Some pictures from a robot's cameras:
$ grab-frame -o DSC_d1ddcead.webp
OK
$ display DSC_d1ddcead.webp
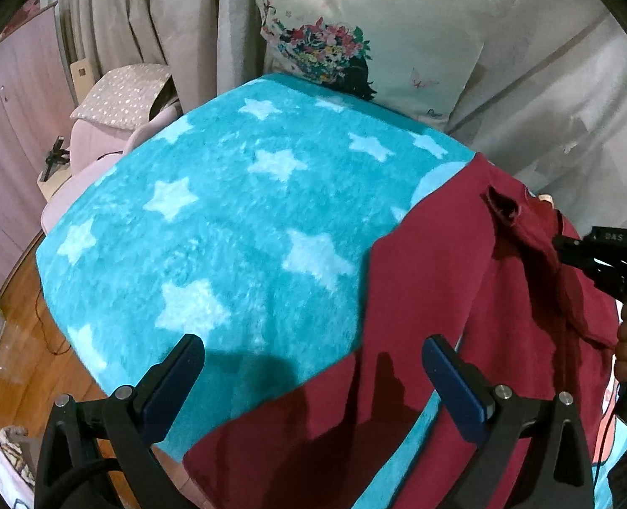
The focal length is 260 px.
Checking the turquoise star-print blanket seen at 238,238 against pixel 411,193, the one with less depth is the turquoise star-print blanket seen at 238,238.
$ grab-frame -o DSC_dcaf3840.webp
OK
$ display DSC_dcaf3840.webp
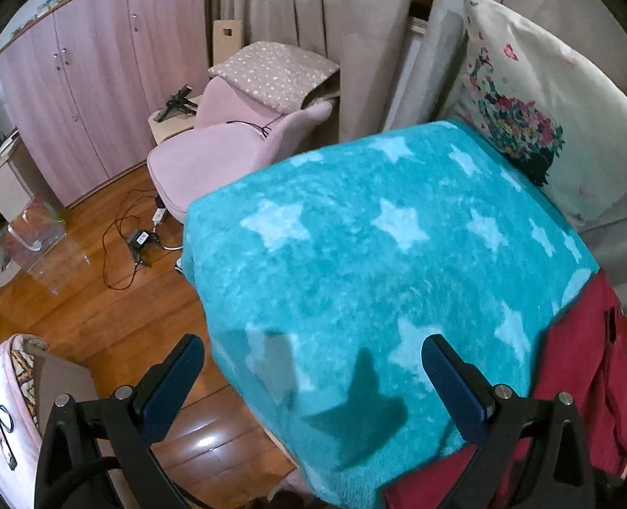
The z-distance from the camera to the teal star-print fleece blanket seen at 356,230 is 0.210 m.
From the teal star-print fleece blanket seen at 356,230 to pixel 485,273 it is 0.129 m.
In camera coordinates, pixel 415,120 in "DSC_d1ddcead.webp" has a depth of 0.336 m.
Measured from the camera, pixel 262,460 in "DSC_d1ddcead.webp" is 0.108 m away.
